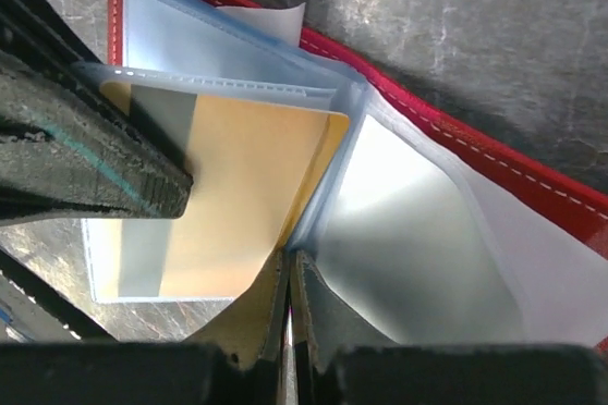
Operator: How far is the orange-gold credit card seen at <248, 192> from the end effector fingertips (cm)? Tell me briefly.
Robot: Around 3.5 cm to the orange-gold credit card seen at <248, 192>.
Operator: What left-right shift would put the TCP in line with the open red card holder seen at <597, 208> (cm)? Tell me briefly.
Robot: 6.3 cm to the right, roughly.
Operator: From the camera, how far is the open red card holder seen at <597, 208> (cm)? Tell me briefly.
Robot: Roughly 9.5 cm.
